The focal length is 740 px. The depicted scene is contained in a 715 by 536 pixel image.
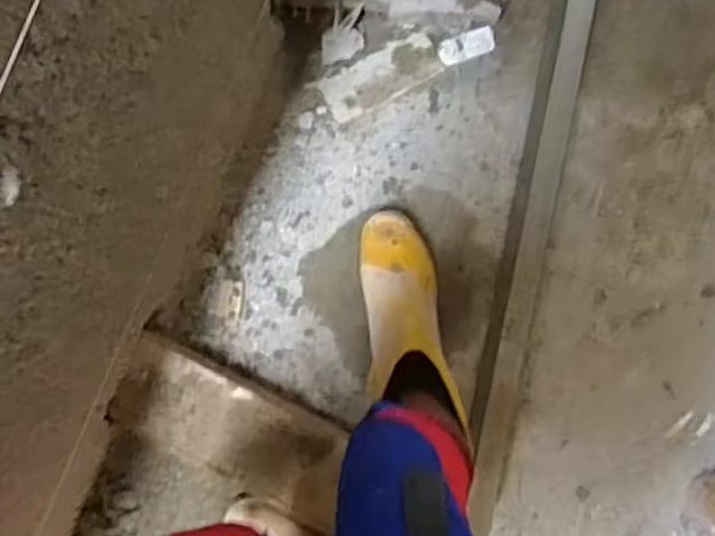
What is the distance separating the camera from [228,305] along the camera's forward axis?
111.1 centimetres

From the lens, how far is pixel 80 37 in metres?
0.475

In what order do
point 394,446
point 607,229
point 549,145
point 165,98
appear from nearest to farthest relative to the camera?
point 394,446 → point 165,98 → point 549,145 → point 607,229

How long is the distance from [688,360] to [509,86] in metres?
0.491

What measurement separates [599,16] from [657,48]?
0.099 meters

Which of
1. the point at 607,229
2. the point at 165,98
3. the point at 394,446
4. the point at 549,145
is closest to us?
the point at 394,446

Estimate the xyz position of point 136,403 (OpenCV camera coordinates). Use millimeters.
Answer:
(-315, 191, 1042)

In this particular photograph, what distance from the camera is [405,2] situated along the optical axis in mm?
1051

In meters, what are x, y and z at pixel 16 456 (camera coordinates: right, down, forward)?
(-0.322, 0.177, 0.688)

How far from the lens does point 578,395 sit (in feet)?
3.714

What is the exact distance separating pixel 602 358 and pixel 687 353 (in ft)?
0.412

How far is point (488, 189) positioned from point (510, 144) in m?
0.077

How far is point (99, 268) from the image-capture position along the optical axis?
0.692 meters

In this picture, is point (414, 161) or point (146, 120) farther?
point (414, 161)

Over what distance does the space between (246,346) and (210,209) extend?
214 mm

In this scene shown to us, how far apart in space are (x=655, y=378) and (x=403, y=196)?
0.466m

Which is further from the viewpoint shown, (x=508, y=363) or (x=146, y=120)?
(x=508, y=363)

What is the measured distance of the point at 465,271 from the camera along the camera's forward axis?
44.64 inches

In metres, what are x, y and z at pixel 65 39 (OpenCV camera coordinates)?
(-0.185, -0.144, 0.453)

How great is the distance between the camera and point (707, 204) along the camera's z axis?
3.756 feet

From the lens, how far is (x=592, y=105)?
1136 mm

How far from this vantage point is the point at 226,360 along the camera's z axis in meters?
1.108

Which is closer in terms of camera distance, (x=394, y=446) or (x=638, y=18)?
(x=394, y=446)
